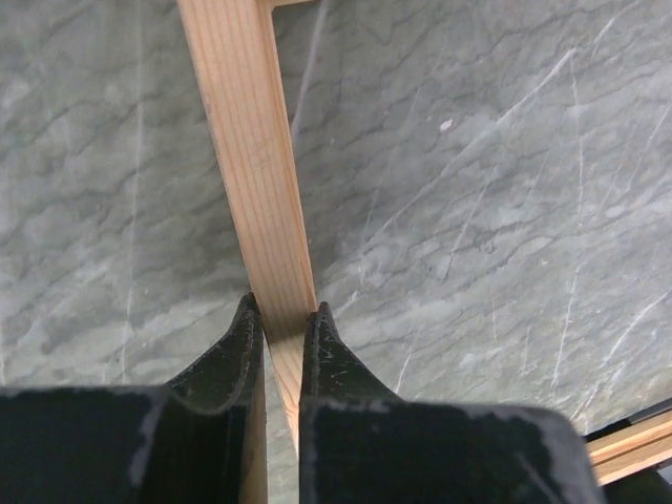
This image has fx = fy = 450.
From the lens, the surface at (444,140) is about 0.147 meters away.
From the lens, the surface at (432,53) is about 0.130 meters away.
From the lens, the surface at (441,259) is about 0.177 meters away.
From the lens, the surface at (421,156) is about 0.148 meters away.
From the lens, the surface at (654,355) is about 0.289 meters away.
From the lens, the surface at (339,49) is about 0.120 meters away.
